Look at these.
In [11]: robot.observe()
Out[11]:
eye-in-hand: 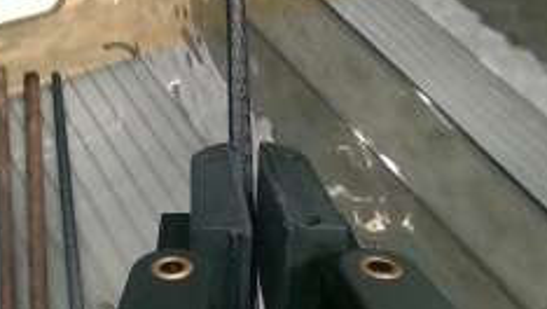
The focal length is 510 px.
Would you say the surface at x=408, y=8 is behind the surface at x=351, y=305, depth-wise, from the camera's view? Yes.
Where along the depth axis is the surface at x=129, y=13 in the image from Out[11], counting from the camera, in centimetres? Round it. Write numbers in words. Twenty-four centimetres.
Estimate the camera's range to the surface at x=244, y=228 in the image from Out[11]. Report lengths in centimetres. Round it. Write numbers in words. Eight centimetres.
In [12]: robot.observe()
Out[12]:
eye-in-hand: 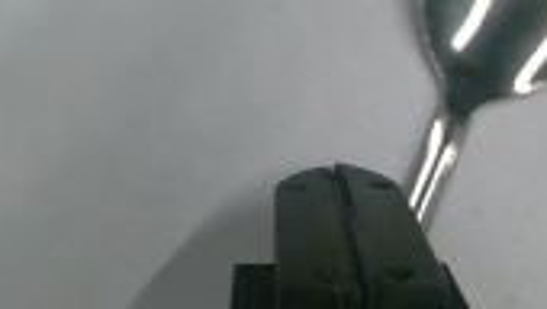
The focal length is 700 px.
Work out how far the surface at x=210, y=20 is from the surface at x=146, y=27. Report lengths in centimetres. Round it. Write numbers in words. One centimetre.
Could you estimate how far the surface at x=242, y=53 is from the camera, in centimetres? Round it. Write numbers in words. Twelve centimetres.
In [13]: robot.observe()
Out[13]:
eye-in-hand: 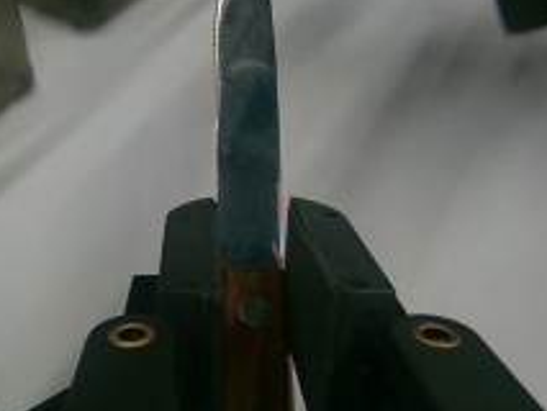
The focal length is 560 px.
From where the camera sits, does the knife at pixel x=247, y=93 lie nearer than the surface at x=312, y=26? Yes.
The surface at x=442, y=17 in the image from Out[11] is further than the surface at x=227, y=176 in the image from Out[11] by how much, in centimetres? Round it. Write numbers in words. Twenty-four centimetres.
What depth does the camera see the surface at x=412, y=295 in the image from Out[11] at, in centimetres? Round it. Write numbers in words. Seven centimetres.
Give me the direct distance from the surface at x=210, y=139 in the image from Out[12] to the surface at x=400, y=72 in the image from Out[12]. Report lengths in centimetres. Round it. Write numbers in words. Four centimetres.
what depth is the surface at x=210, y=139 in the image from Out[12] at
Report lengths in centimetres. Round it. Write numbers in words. Twelve centimetres.
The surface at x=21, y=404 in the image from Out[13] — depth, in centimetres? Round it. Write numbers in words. Fourteen centimetres.
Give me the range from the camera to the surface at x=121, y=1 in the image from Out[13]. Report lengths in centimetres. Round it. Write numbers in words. Twenty-seven centimetres.
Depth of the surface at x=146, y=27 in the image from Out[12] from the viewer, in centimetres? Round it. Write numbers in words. Twelve centimetres.
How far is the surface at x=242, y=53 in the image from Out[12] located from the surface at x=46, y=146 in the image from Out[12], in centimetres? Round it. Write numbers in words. Four centimetres.
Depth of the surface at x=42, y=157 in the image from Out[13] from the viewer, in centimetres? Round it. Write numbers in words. Twenty centimetres.
